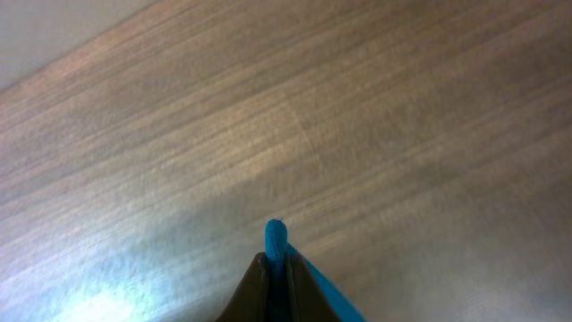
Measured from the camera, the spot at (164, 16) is 25.5 cm away.
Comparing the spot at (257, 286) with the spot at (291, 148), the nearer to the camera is the spot at (257, 286).
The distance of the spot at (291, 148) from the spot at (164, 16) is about 16.9 cm.
